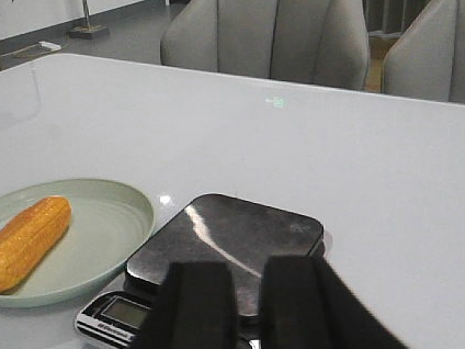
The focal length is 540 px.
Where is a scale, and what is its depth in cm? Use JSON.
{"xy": [227, 235], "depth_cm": 47.8}
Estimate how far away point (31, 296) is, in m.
0.43
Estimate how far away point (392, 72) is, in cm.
107.3
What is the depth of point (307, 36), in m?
1.21
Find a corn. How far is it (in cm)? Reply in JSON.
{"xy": [18, 243], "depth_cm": 47.7}
